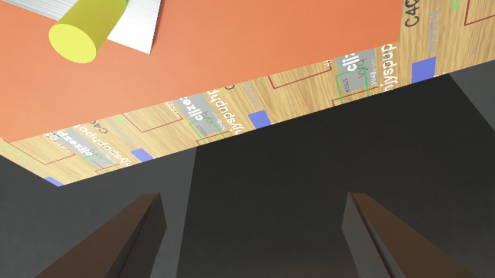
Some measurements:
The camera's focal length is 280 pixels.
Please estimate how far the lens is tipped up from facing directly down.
Roughly 49°.
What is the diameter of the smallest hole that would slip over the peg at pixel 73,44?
Roughly 23 millimetres.
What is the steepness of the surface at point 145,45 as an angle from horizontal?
Roughly 0°.
